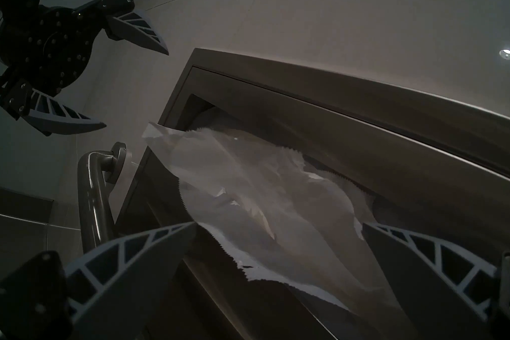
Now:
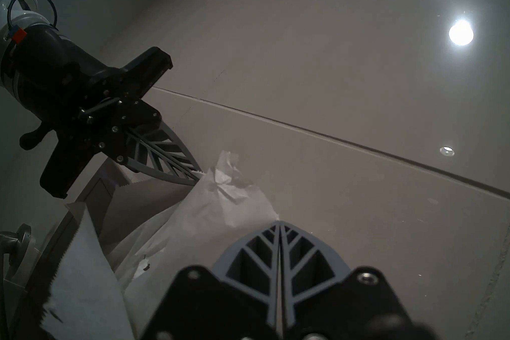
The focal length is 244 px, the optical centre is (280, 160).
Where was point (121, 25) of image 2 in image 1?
out of view
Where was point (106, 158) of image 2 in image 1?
[191, 53]
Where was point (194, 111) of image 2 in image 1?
out of view
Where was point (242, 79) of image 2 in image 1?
out of view
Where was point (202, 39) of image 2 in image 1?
out of view
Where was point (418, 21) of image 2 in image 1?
out of view
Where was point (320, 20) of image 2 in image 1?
out of view
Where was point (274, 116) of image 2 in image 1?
out of view
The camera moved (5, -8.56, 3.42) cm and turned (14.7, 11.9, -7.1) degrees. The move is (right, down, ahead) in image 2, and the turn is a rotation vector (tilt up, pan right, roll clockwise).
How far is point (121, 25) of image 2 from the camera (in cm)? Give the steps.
Same point in image 1: out of view, so can't triangulate
Estimated depth ~ 104.2 cm
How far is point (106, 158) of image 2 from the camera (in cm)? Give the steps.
Same point in image 1: (191, 53)
Lens distortion: too large to triangulate
Estimated depth ~ 31.3 cm
